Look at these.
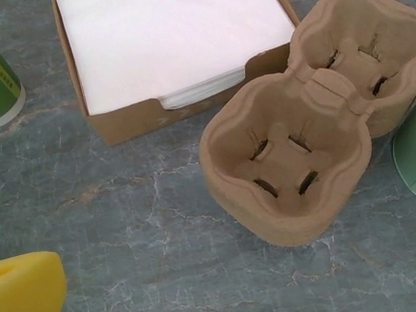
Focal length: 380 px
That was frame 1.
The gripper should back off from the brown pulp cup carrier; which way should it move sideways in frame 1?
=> left
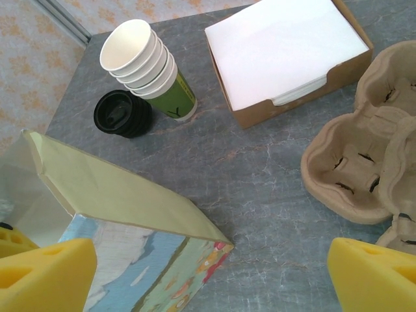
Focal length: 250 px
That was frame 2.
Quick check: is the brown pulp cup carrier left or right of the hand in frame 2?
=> right
